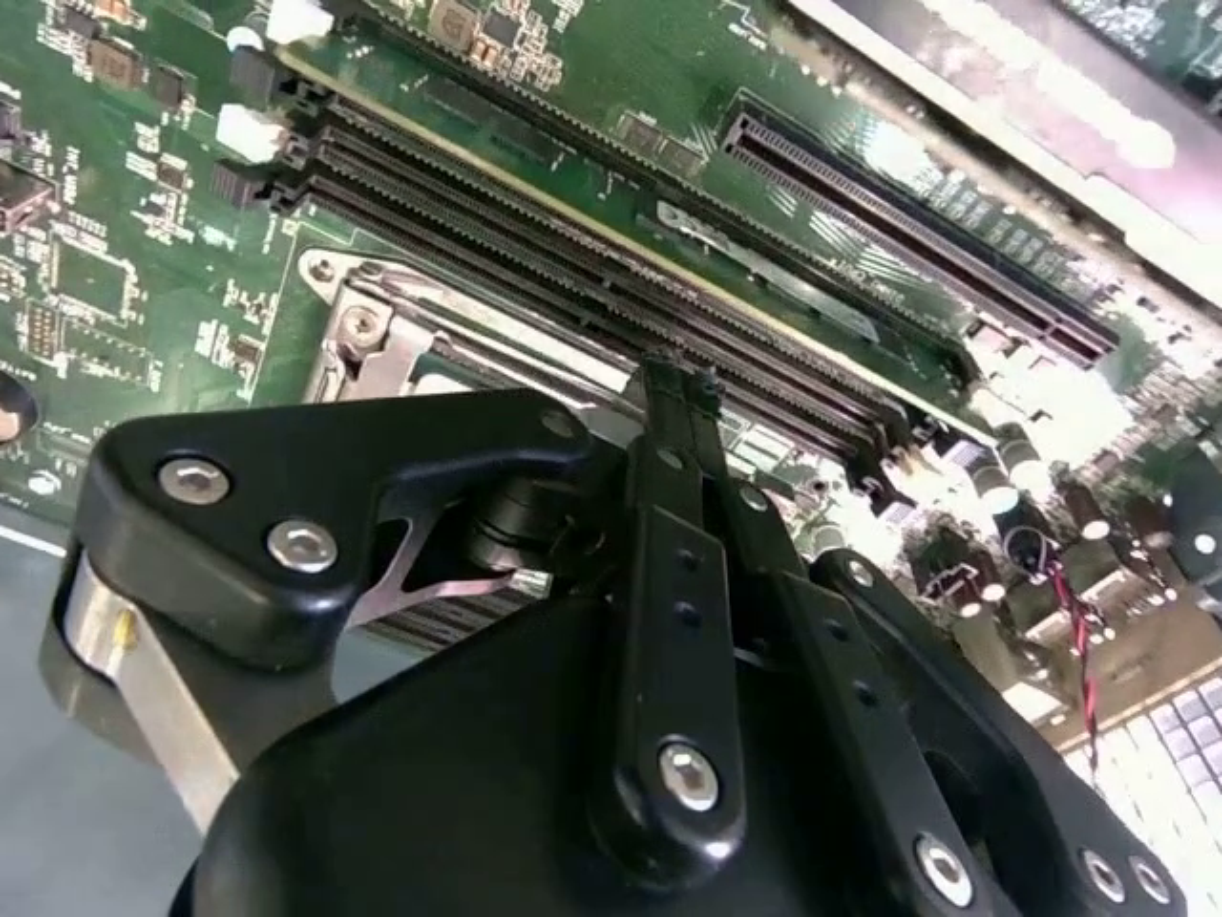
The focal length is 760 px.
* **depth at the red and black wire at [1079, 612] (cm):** 17
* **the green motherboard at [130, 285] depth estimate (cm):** 17
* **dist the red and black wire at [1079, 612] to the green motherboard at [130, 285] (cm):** 23
